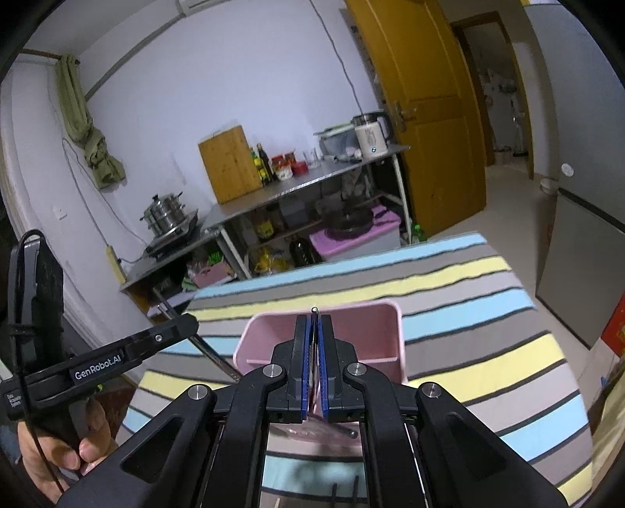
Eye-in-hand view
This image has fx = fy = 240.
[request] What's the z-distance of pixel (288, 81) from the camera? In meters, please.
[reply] 1.242 m
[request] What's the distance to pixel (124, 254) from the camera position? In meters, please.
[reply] 1.241 m
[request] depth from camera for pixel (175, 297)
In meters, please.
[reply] 1.291 m
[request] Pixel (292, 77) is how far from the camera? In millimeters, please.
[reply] 1236 mm
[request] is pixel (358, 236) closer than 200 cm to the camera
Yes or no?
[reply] Yes
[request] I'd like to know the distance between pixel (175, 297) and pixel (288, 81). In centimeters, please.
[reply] 155.1 cm
